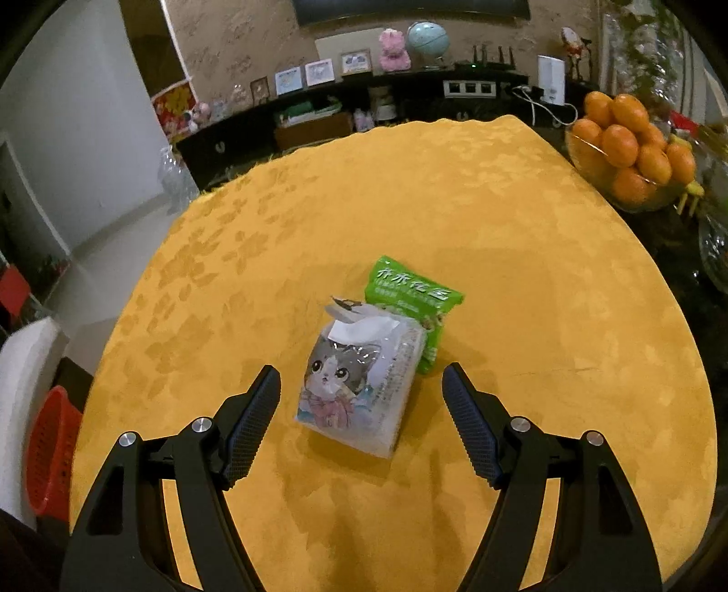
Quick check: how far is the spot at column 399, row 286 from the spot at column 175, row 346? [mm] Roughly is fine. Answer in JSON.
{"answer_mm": 200}

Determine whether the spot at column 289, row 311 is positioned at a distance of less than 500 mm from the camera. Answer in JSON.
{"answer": true}

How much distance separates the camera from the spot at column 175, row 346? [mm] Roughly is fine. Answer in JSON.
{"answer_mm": 209}

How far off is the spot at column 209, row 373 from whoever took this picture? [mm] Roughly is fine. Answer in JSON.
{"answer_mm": 185}

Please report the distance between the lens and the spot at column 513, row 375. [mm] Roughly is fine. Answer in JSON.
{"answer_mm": 145}

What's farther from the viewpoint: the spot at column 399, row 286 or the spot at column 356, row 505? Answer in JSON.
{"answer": "spot at column 399, row 286"}

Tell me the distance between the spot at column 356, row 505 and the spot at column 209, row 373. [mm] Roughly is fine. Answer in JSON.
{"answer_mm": 141}

